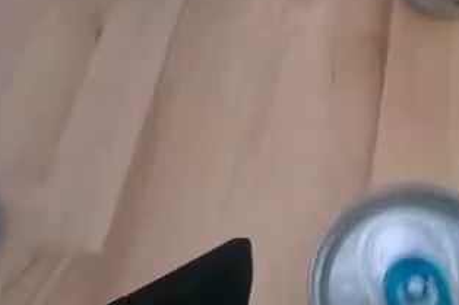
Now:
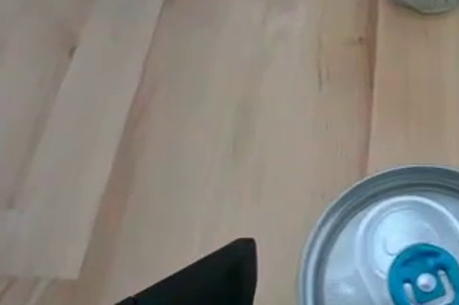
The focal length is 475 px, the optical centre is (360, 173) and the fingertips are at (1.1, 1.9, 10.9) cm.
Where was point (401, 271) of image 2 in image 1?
[394, 278]
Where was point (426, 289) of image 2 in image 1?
[414, 294]
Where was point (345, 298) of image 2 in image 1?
[347, 294]
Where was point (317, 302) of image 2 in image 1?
[323, 296]
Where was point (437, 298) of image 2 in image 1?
[423, 302]
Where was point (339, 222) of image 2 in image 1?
[346, 231]
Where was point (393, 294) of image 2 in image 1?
[387, 295]
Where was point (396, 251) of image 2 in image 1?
[392, 260]
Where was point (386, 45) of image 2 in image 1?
[398, 45]
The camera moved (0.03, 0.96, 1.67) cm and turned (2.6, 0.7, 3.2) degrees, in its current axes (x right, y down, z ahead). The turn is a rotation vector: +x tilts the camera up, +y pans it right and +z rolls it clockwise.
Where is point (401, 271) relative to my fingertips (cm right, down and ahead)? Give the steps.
Match in image 1: (394, 278)
Lens distortion: small
Without the rotation = (394, 278) rotated by (-2.6, -0.7, -3.2) degrees = (395, 299)
Disparity in y = 299 - 271 = 28 px
Pixels from centre = 299 - 173 = 126 px
Depth = (focal length × move down - pixels from centre × move ahead) / disparity = (475 × 0.96 - 126 × 1.67) / 28 = (456 - 210.42) / 28 = 245.58 / 28 = 8.8 cm
Right of the camera = (x - centre x) × depth / focal length = (401 - 360) × 8.8 / 475 = 0.8 cm
Down from the camera = (y - centre y) × depth / focal length = (271 - 173) × 8.8 / 475 = 1.8 cm
From the fingertips = (right, down, depth) - fingertips = (0.8, 1.8, 8.8) - (1.1, 1.9, 10.9) = (-0.3, -0.1, -2.1) cm
Between the fingers? yes
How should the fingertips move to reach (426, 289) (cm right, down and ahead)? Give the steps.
Match in image 1: (414, 294)
Lens distortion: small
Without the rotation = (414, 294) rotated by (-2.6, -0.7, -3.2) degrees = (416, 314)
Disparity in y = 314 - 289 = 25 px
Pixels from centre = 314 - 173 = 141 px
Depth = (focal length × move down - pixels from centre × move ahead) / disparity = (475 × 0.96 - 141 × 1.67) / 25 = (456 - 235.47) / 25 = 220.53 / 25 = 8.8 cm
Right of the camera = (x - centre x) × depth / focal length = (426 - 360) × 8.8 / 475 = 1.2 cm
Down from the camera = (y - centre y) × depth / focal length = (289 - 173) × 8.8 / 475 = 2.1 cm
From the fingertips = (right, down, depth) - fingertips = (1.2, 2.1, 8.8) - (1.1, 1.9, 10.9) = (0.1, 0.2, -2.1) cm
Between the fingers? yes
